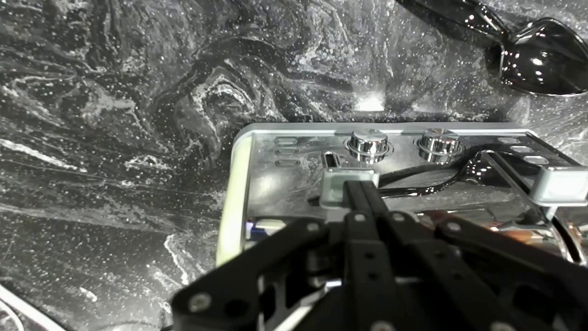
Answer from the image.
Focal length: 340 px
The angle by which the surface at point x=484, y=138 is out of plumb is 4°.
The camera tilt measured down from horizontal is 63°.
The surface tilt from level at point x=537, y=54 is 18°.
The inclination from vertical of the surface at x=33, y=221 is 90°.
